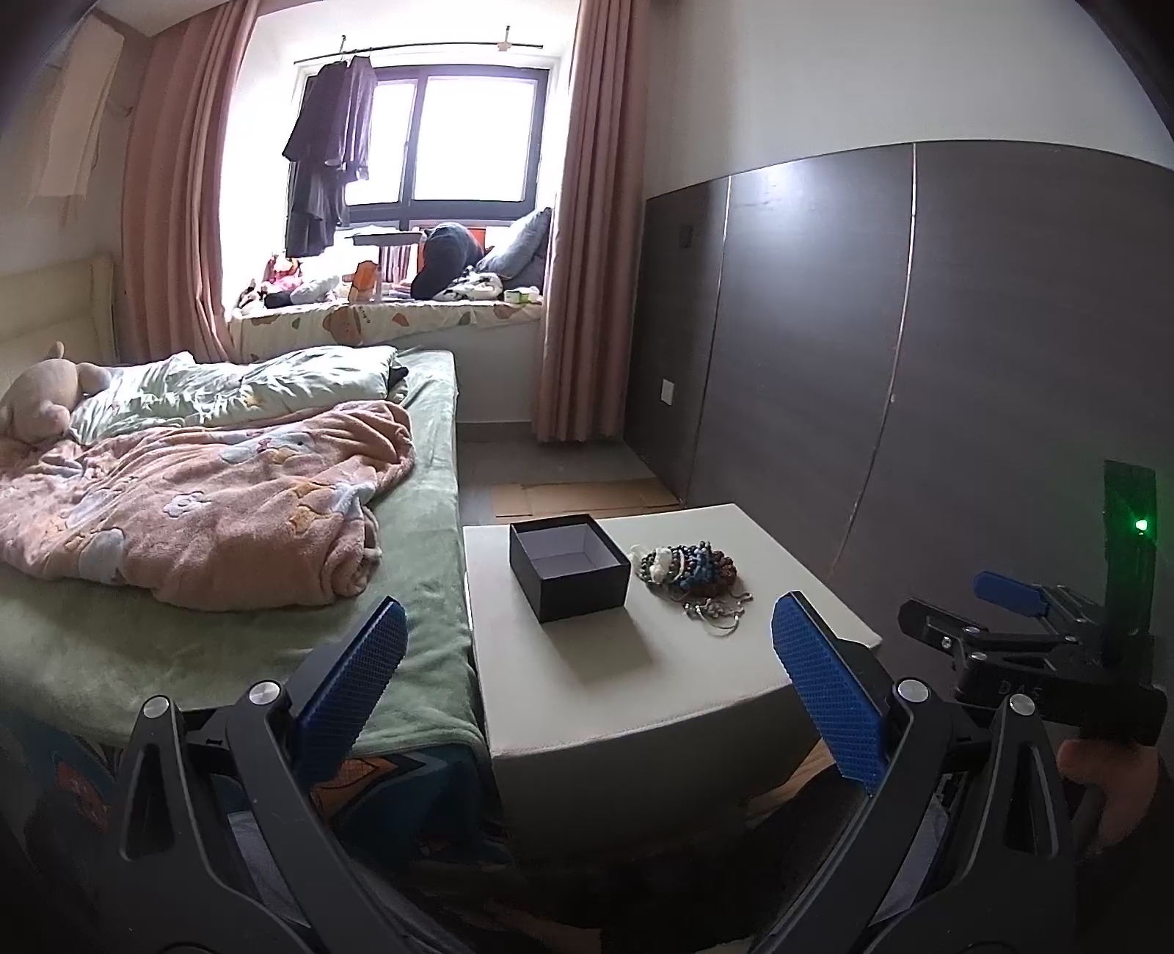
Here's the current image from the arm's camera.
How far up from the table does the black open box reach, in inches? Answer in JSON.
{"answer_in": 2.3}
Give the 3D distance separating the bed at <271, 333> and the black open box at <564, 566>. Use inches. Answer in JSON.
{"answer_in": 76.1}
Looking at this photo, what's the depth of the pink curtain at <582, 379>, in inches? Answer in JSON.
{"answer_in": 77.5}
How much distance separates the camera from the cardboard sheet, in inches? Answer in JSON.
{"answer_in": 63.6}
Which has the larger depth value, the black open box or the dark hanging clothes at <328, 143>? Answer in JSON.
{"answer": "dark hanging clothes"}
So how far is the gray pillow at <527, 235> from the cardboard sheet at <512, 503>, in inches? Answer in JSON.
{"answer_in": 54.3}
